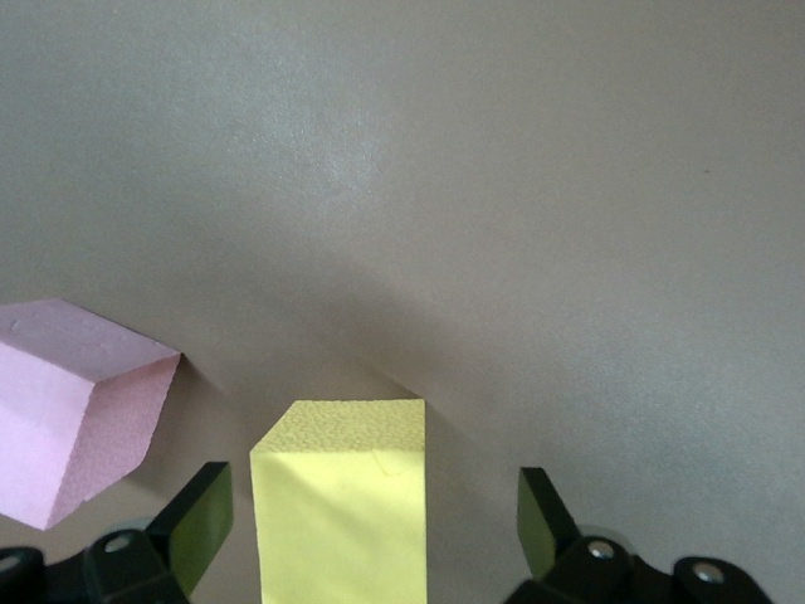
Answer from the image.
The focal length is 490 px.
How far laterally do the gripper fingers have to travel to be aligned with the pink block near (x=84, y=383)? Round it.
Roughly 0.10 meters to the left.
